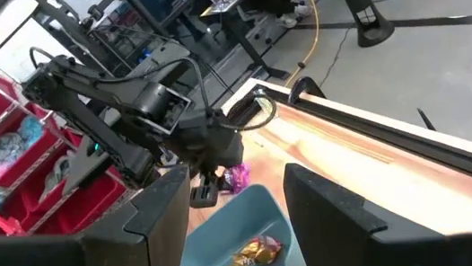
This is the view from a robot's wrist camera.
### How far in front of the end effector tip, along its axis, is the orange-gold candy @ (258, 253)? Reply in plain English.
Depth-wise, along the approach, the orange-gold candy @ (258, 253) lies in front of the fingers by 0.233 m.

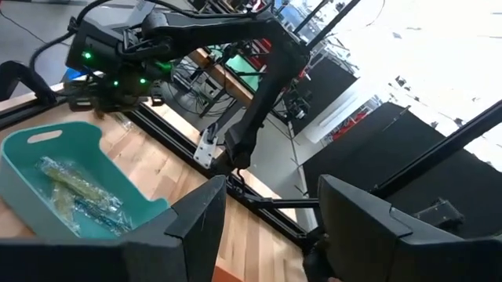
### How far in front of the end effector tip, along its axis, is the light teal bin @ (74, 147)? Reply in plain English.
Depth-wise, along the approach, the light teal bin @ (74, 147) lies in front of the fingers by 0.281 m.

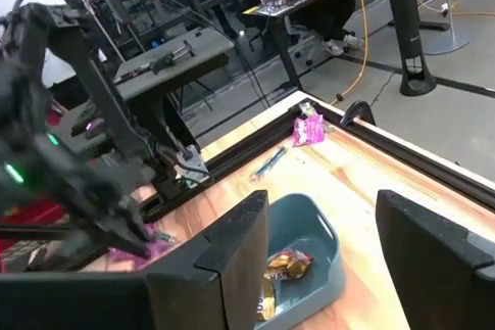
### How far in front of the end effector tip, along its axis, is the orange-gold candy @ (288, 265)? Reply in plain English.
Depth-wise, along the approach, the orange-gold candy @ (288, 265) lies in front of the fingers by 0.268 m.

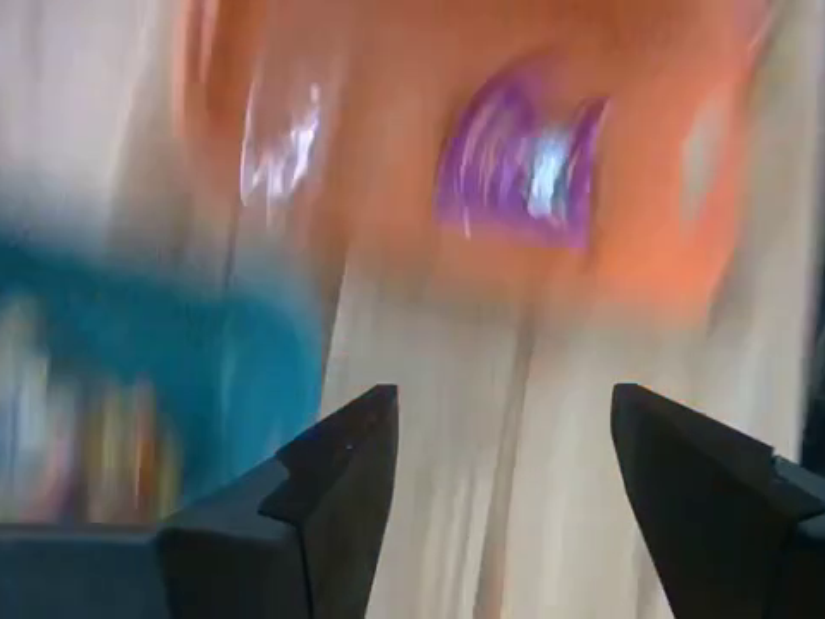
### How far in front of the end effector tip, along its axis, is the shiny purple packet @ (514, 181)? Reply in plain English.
Depth-wise, along the approach, the shiny purple packet @ (514, 181) lies in front of the fingers by 0.157 m.

